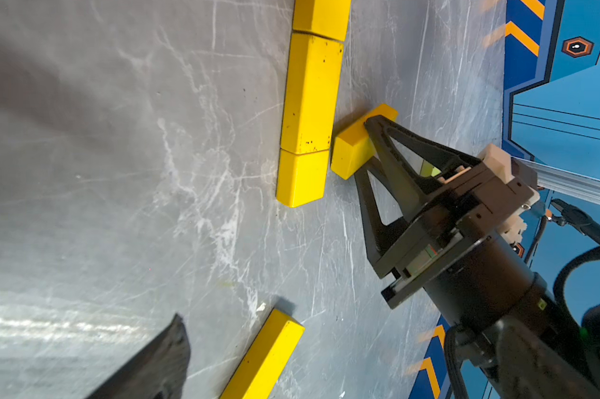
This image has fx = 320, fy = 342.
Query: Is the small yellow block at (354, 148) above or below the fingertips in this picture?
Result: above
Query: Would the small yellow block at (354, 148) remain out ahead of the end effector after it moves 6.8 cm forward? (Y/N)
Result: Y
